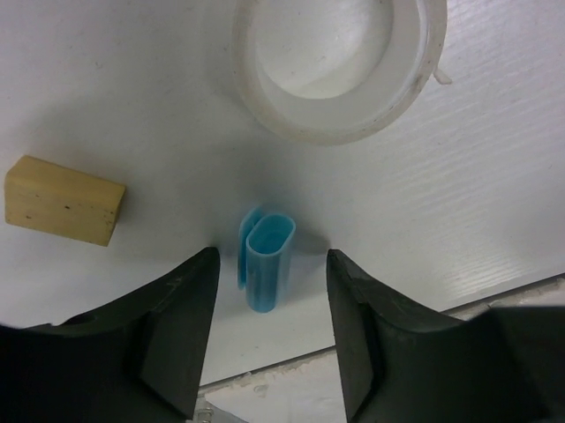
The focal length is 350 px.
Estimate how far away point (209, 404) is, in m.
0.246
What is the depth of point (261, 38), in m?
0.092
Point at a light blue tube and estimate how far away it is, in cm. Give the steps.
Position in the image: (269, 238)
Endpoints: (259, 311), (273, 214)
Size in pixels = √((273 - 259)² + (311 - 214)²) = 98 px
True size ≈ 4.1 cm
Depth = focal length × true size / size in pixels = 350 × 4.1 / 98 = 14.6 cm
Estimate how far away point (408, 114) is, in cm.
11.1
